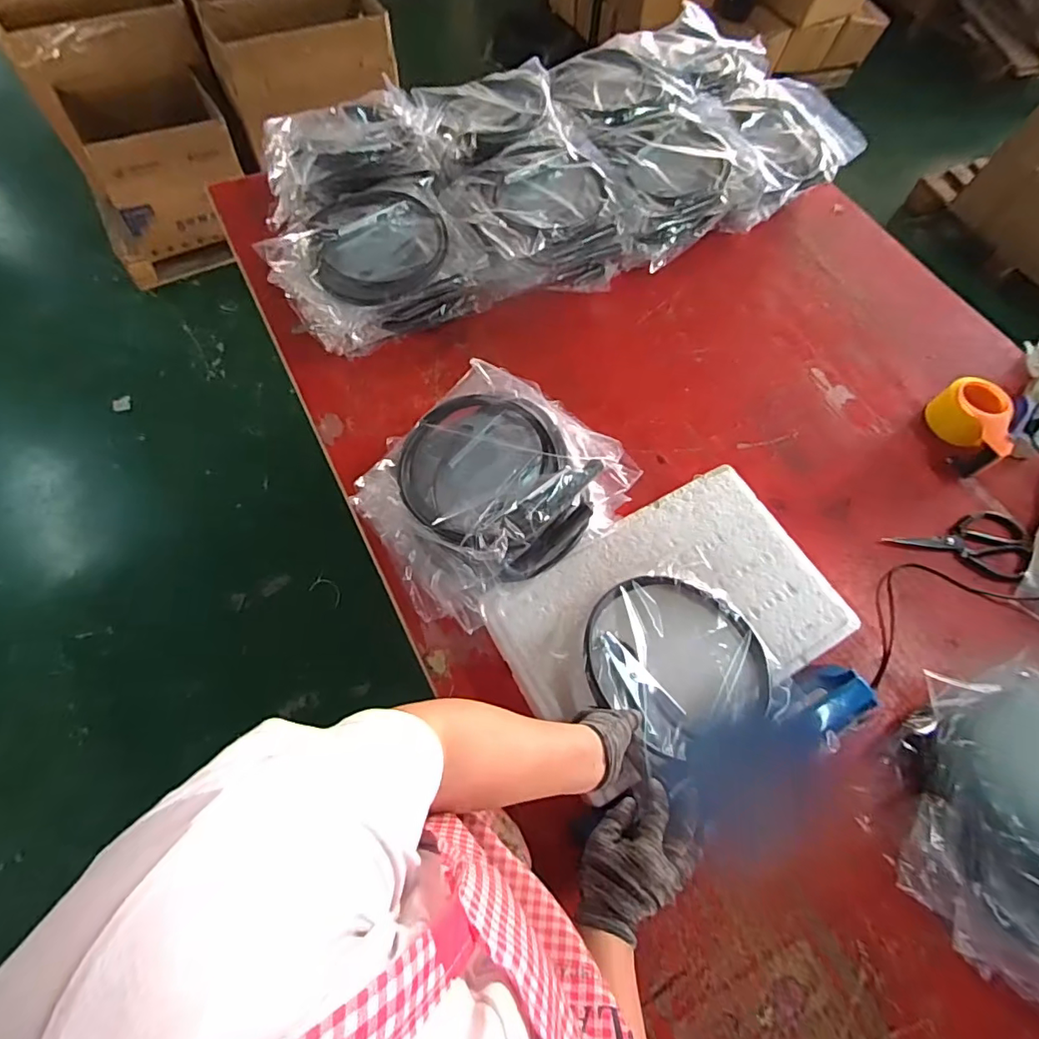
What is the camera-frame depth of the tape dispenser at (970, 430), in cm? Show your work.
Edges: (951, 382), (1001, 459)
True size parallel to the image plane ≈ 15.4 cm
Apparent size = √((1001 - 951)² + (459 - 382)²) = 92 px
Focal length ≈ 540 px
Depth = focal length · true size / apparent size = 540 · 15.4 / 92 = 90.4 cm
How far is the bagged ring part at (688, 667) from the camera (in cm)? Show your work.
Edges: (584, 668), (770, 668)
True size parallel to the image plane ≈ 22.3 cm
Apparent size = 770 - 584 = 186 px
Depth = focal length · true size / apparent size = 540 · 22.3 / 186 = 64.7 cm
